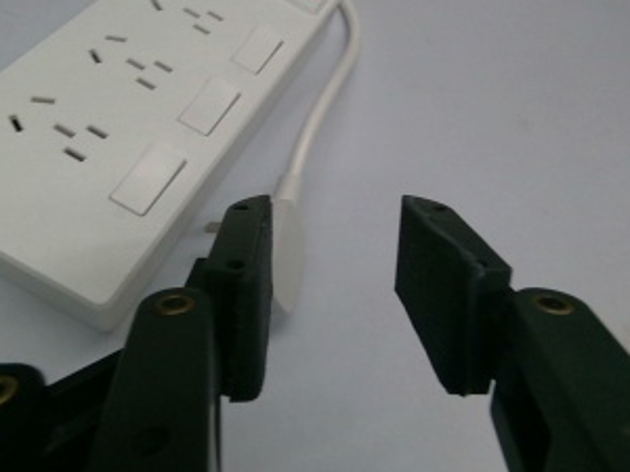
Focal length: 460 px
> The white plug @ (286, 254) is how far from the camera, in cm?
Approximately 16.7 cm
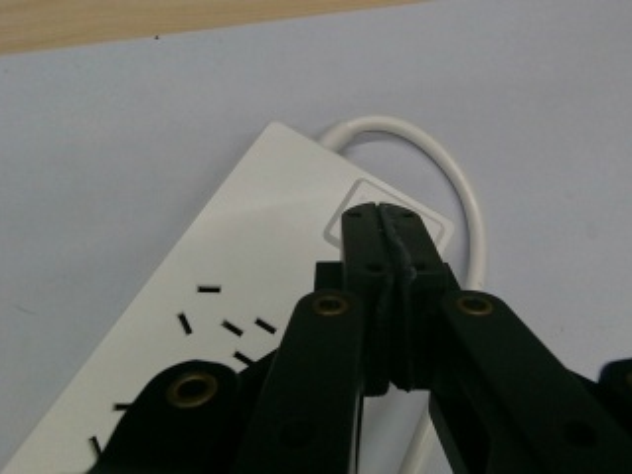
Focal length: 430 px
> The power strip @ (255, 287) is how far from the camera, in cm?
Approximately 15.1 cm
